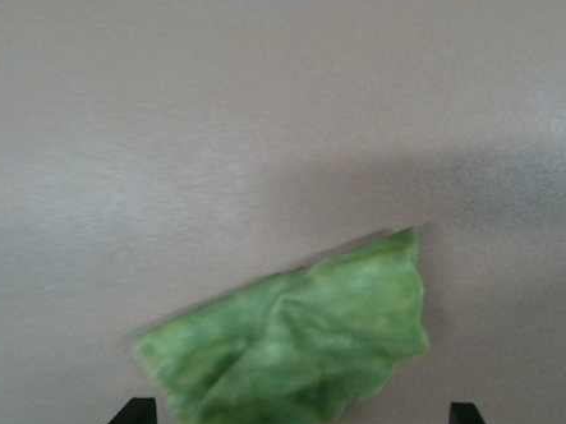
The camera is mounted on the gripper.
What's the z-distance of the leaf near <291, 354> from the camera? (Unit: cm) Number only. 18
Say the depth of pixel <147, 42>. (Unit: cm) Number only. 19
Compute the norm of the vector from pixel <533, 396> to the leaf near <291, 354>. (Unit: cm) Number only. 10
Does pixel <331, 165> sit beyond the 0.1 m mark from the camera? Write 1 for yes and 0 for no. 1
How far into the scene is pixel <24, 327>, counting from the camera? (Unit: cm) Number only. 20
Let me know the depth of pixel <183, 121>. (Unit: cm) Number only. 19
